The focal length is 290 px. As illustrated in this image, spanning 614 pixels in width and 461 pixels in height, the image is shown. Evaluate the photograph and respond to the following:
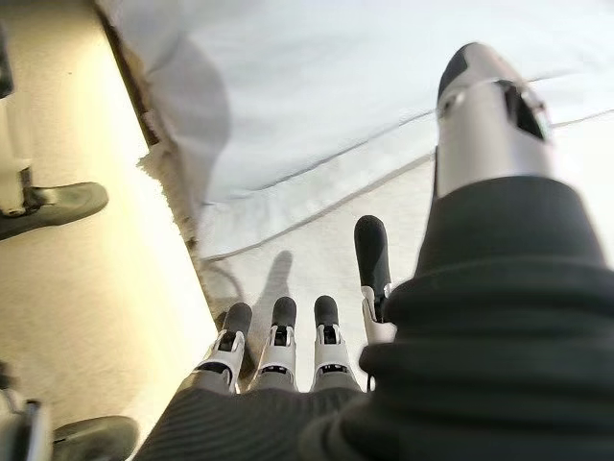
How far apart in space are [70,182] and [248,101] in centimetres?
46.5

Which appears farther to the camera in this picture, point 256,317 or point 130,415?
point 130,415

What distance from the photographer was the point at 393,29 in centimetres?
25.3

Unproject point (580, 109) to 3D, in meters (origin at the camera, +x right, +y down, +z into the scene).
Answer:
(0.228, -0.102, 0.245)

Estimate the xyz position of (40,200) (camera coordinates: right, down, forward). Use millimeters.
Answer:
(-421, -53, 482)

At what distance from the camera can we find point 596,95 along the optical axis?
0.253 meters

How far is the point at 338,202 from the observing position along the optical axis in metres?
0.269

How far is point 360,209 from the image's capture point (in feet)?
0.863

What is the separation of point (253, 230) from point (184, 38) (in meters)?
0.196

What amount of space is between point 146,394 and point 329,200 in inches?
16.16

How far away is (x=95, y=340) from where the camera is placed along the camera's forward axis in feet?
1.493

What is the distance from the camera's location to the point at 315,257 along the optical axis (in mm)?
281

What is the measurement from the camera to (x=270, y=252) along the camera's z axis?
0.292 metres

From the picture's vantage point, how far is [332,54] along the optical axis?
0.843 ft

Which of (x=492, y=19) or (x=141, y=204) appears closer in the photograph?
(x=492, y=19)

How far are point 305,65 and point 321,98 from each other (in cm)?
3.3

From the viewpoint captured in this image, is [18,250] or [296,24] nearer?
[296,24]

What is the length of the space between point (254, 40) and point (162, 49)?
10.4cm

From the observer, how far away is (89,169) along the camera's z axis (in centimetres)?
56.5

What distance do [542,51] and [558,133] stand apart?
2.92 inches

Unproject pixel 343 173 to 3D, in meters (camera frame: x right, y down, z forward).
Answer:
(0.037, -0.052, 0.258)
